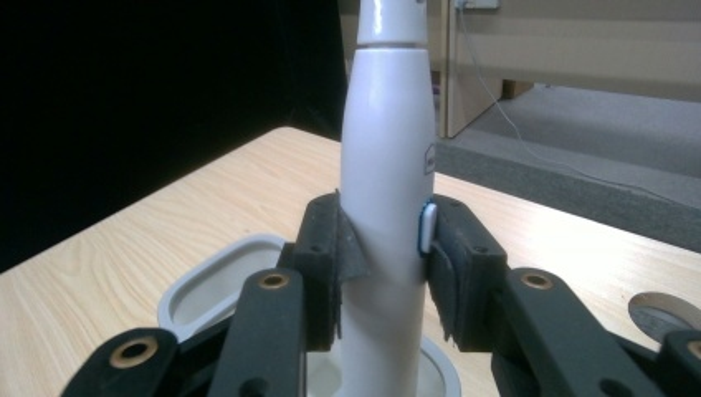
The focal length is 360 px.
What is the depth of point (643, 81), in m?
1.28
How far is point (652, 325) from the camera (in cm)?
27.5
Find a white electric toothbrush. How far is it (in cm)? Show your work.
Location: (387, 119)
Opposite edges: (341, 198), (430, 198)
Apparent size = 430 − 341 = 89 px
Real size ≈ 2.2 cm
Distance from the camera = focal length × real size ÷ apparent size = 360 × 2.2 ÷ 89 = 8.9 cm
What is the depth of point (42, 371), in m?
0.29
